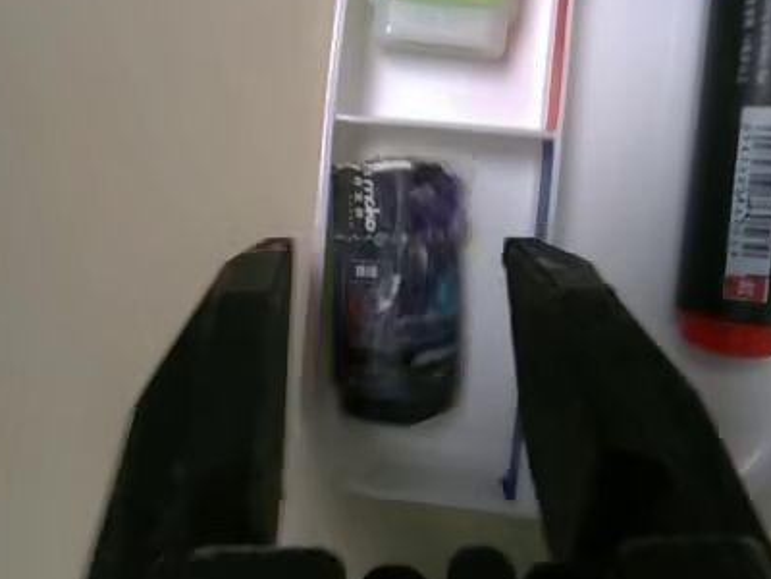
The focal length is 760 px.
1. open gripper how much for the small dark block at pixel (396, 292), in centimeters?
~2.2 cm.
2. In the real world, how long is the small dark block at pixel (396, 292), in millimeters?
~44 mm.
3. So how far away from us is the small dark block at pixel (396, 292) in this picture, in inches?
~4.9 in.
